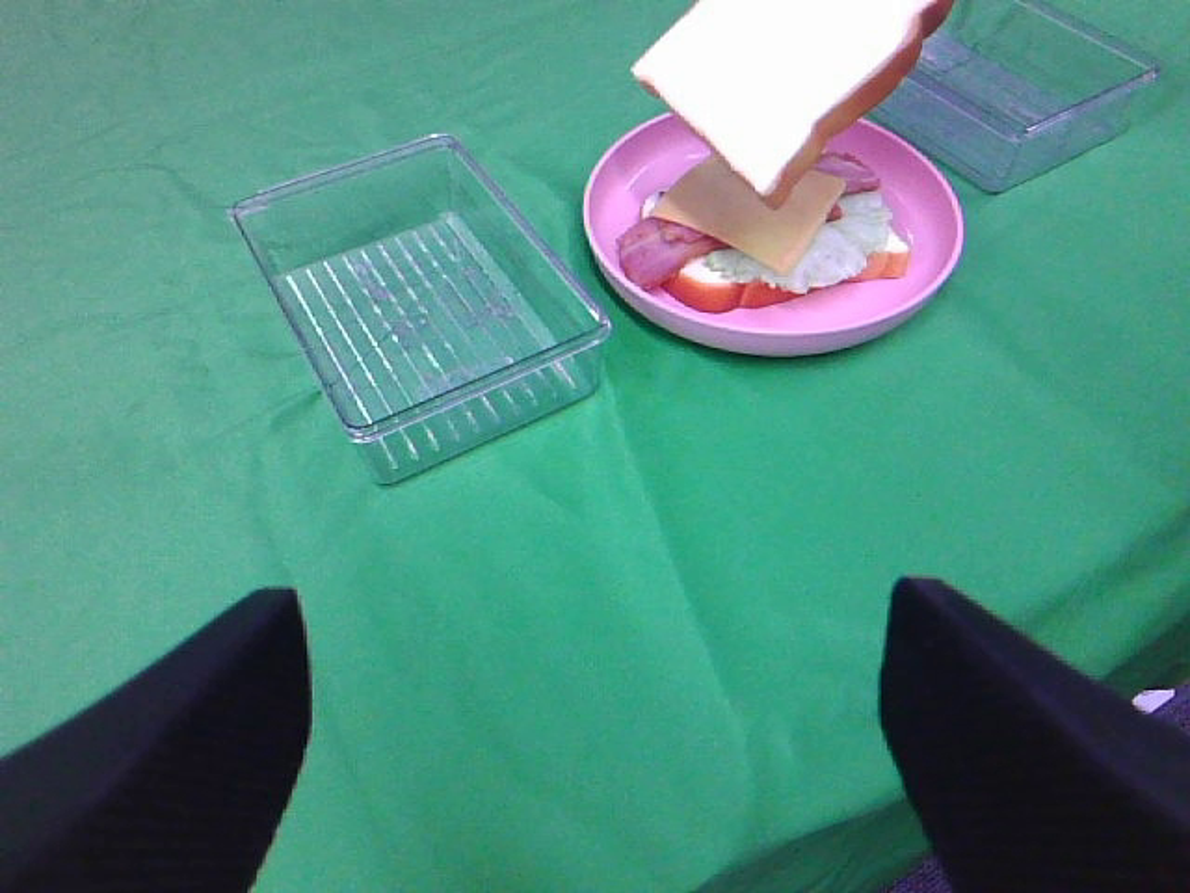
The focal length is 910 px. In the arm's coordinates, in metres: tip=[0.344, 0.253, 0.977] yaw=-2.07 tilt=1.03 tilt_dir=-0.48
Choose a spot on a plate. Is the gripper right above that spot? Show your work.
Plate: pixel (837, 317)
Going straight down, the gripper lands: below the picture
Gap right in the picture ≈ 0.133 m
Gap up in the picture ≈ 0.298 m
Picture right, in the arm's axes = (cos(yaw), sin(yaw)) = (cos(-2.07), sin(-2.07)) = (-0.479, -0.878)
Picture up, in the arm's axes = (-sin(yaw), cos(yaw)) = (0.878, -0.479)
Move = gap right * picture right + gap up * picture up = 0.133 * (-0.479, -0.878) + 0.298 * (0.878, -0.479) = (0.198, -0.260) m
Goal = tip + move = (0.344, 0.253) + (0.198, -0.260) = (0.542, -0.007) m
Length of the move = sqrt(0.198^2 + (-0.260)^2) = 0.327 m
Lined up (within 0.02 m)? 0.327 >= 0.02, so no
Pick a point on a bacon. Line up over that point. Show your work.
Bacon: pixel (659, 246)
Going straight down, the gripper lands: below the picture
Gap right in the picture ≈ 0.037 m
Gap up in the picture ≈ 0.336 m
Picture right, in the arm's axes = (cos(yaw), sin(yaw)) = (cos(-2.07), sin(-2.07)) = (-0.479, -0.878)
Picture up, in the arm's axes = (-sin(yaw), cos(yaw)) = (0.878, -0.479)
Move = gap right * picture right + gap up * picture up = 0.037 * (-0.479, -0.878) + 0.336 * (0.878, -0.479) = (0.277, -0.193) m
Goal = tip + move = (0.344, 0.253) + (0.277, -0.193) = (0.621, 0.060) m
Length of the move = sqrt(0.277^2 + (-0.193)^2) = 0.338 m
Already lined up (within 0.02 m)? 0.338 >= 0.02, so no
